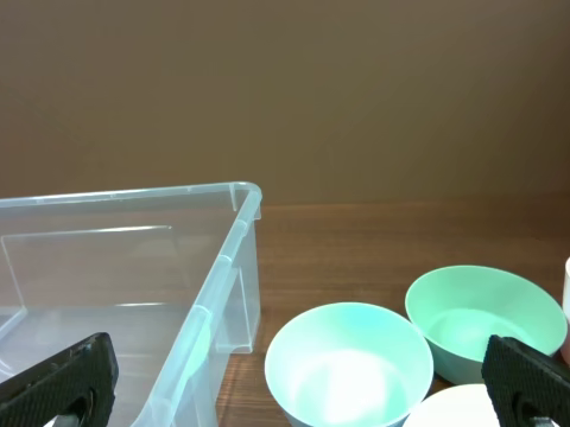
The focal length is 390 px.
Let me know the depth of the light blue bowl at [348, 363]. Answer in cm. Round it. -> approx. 32 cm
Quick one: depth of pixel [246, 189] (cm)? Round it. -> approx. 35 cm
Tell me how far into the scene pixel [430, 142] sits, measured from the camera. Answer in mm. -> approx. 566 mm
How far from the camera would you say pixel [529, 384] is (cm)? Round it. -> approx. 8 cm
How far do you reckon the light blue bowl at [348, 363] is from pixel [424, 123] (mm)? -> approx. 381 mm
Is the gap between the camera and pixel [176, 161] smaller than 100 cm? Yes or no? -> yes
